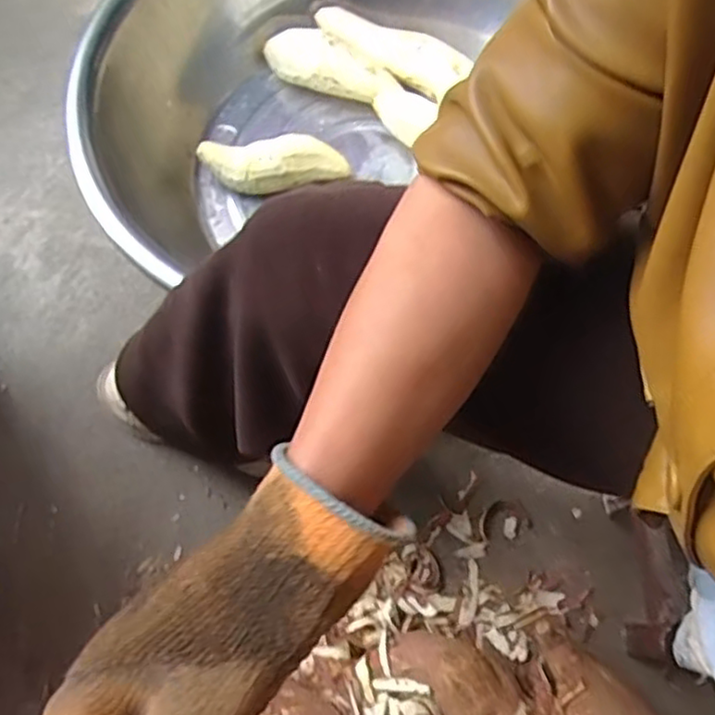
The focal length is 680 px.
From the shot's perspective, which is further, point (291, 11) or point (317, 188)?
point (291, 11)

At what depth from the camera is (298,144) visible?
3.076 ft

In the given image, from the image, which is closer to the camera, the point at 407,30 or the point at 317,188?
the point at 317,188

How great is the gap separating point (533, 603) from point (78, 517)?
53.8 cm

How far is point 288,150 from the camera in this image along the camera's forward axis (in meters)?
0.931

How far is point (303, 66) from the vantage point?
3.270 feet

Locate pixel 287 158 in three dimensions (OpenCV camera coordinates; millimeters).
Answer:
(-97, -275, 933)

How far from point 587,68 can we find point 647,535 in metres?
0.560

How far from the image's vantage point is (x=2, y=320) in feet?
2.956

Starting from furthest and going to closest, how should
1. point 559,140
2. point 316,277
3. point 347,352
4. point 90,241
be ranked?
1. point 90,241
2. point 316,277
3. point 347,352
4. point 559,140

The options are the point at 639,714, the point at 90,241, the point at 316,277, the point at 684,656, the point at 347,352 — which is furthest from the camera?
the point at 90,241

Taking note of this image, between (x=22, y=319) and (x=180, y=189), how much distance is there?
0.307 metres

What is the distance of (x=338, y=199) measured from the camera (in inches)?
15.27

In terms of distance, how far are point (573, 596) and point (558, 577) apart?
0.97 inches

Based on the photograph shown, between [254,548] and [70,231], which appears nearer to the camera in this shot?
[254,548]

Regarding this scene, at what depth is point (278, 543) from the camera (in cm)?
28.0

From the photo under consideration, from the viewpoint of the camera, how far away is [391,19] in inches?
39.00

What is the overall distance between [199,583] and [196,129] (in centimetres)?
85.8

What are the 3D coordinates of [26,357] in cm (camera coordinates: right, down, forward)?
(-43.6, 0.0, 89.6)

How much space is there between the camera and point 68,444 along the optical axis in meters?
0.855

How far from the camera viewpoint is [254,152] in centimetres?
90.2

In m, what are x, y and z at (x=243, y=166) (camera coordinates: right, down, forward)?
(-0.154, -0.258, 0.914)

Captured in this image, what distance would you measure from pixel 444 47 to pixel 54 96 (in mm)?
624
